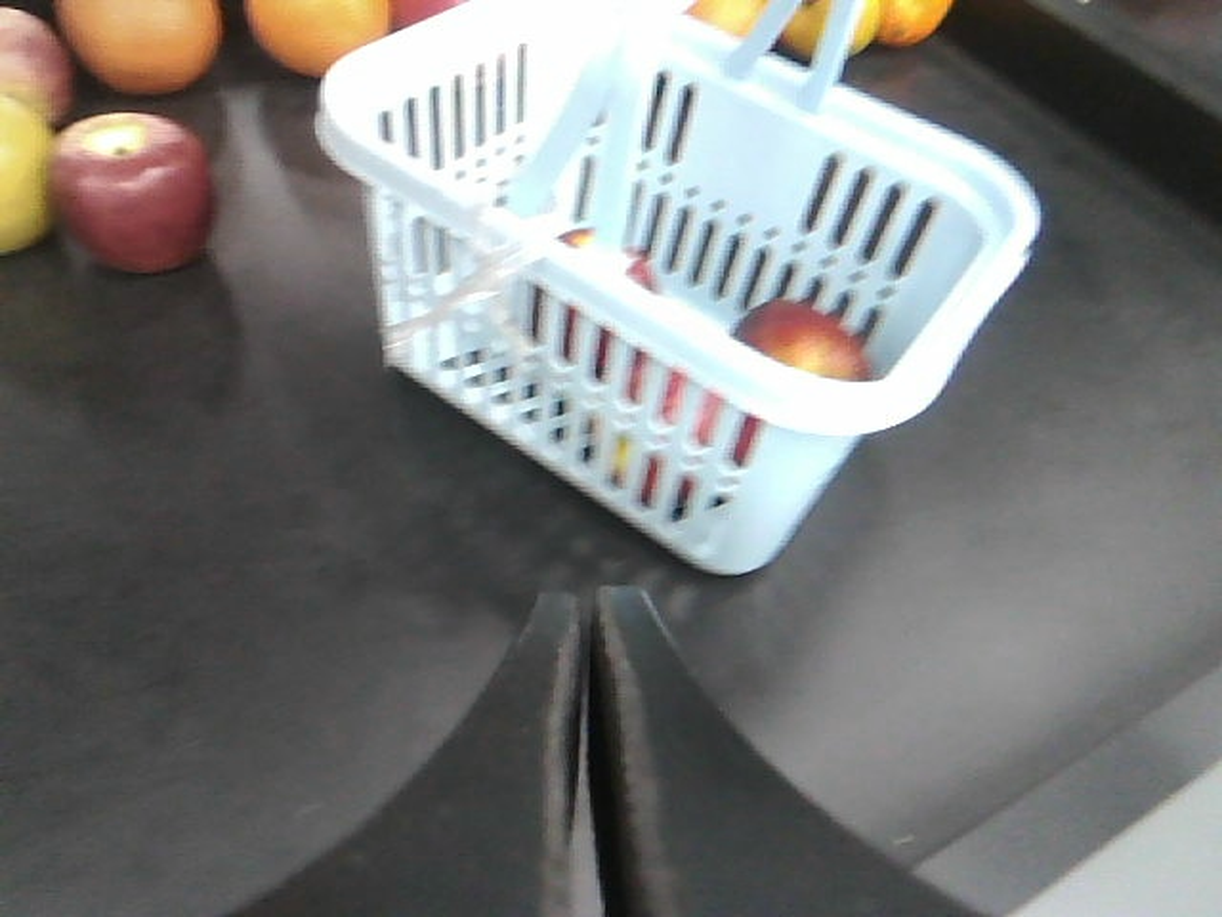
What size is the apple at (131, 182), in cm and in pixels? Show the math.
True size ~ 8.4 cm
Opposite edges: (131, 113), (131, 272)
Size in pixels = 272 - 113 = 159 px
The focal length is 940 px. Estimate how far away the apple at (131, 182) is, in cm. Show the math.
Distance from the camera = focal length * true size / size in pixels = 940 * 8.4 / 159 = 49.7 cm
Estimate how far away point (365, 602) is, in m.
0.411
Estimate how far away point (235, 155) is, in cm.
60.8
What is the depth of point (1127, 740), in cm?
33.3
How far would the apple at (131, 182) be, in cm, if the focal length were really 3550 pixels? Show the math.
Distance from the camera = focal length * true size / size in pixels = 3550 * 8.4 / 159 = 187.5 cm
